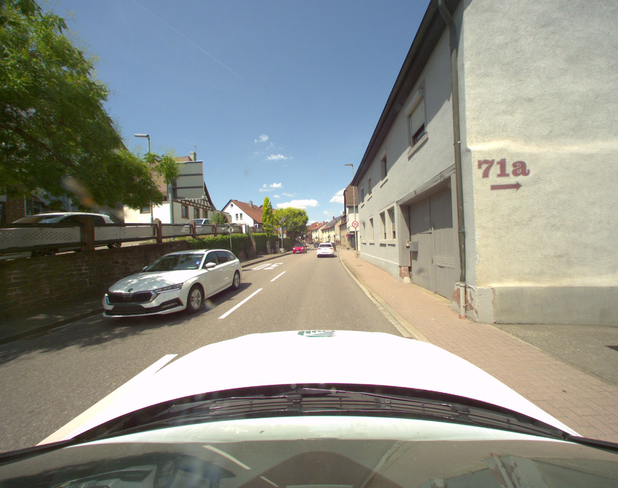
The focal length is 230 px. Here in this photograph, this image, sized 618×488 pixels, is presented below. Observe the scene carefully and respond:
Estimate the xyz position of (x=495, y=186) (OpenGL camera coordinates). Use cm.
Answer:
(330, 100, -419)

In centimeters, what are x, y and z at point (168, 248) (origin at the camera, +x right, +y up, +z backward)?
(-666, -27, -1064)

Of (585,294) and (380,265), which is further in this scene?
(380,265)

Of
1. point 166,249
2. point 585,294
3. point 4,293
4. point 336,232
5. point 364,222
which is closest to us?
point 585,294

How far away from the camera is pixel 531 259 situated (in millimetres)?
4209

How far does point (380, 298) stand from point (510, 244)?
3.10 m

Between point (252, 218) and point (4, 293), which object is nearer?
point (4, 293)

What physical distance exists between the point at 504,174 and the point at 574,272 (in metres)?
2.15

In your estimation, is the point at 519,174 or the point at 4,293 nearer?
the point at 519,174

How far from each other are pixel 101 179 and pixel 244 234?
54.4 ft

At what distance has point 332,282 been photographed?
29.8ft

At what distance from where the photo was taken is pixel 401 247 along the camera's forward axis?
8.42 meters

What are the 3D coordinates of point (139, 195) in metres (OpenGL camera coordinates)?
(-5.83, 1.56, -7.76)

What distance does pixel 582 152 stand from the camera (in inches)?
165

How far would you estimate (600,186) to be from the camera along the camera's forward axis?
416cm

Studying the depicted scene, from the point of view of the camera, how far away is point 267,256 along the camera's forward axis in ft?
88.2

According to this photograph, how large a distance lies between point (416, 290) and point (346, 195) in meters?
31.4

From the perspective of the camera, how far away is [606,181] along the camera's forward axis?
4.15 m

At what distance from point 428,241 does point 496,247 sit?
2.64m

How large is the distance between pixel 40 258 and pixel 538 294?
39.9ft

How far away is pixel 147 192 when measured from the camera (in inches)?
318

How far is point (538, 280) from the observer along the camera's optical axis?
4181mm

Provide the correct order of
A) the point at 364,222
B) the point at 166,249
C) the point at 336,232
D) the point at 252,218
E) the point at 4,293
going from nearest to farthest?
1. the point at 4,293
2. the point at 166,249
3. the point at 364,222
4. the point at 252,218
5. the point at 336,232
